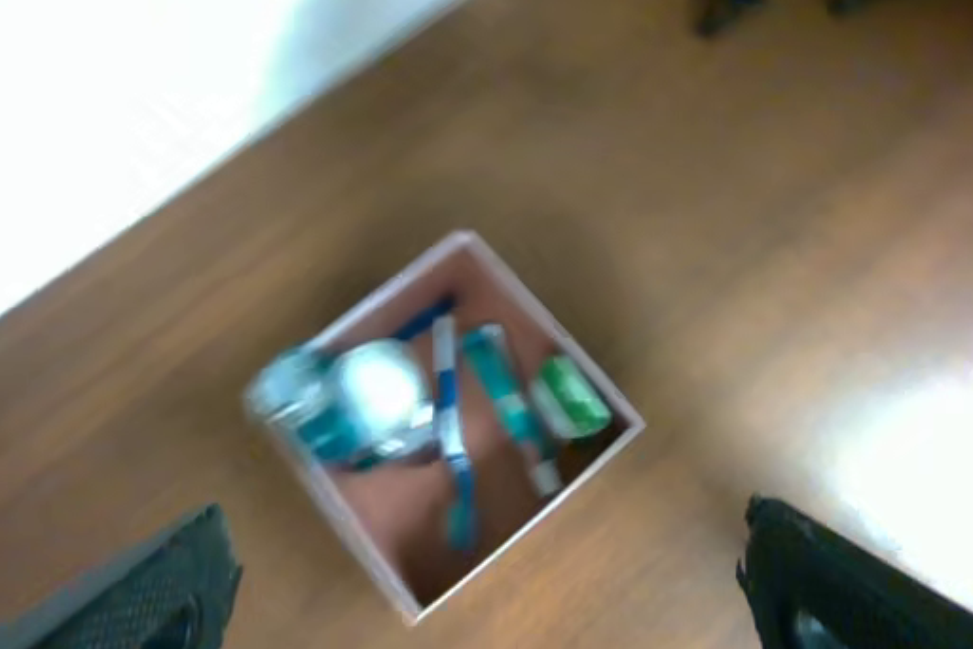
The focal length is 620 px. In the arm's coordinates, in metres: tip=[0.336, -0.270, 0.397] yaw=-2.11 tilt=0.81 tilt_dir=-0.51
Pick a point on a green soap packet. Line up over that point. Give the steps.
Green soap packet: pixel (575, 412)
Spot straight below the gripper: (505, 540)
Gap right in the image ≈ 0.048 m
Gap up in the image ≈ 0.083 m
Image right, in the arm's axes = (cos(yaw), sin(yaw)) = (cos(-2.11), sin(-2.11)) = (-0.513, -0.858)
Image up, in the arm's axes = (-sin(yaw), cos(yaw)) = (0.858, -0.513)
Move = gap right * image right + gap up * image up = 0.048 * (-0.513, -0.858) + 0.083 * (0.858, -0.513) = (0.047, -0.084) m
New position = tip + move = (0.336, -0.270) + (0.047, -0.084) = (0.383, -0.354) m
Length of the move = sqrt(0.047^2 + (-0.084)^2) = 0.096 m
Lined up before the move (within 0.02 m)? 0.096 >= 0.02, so no
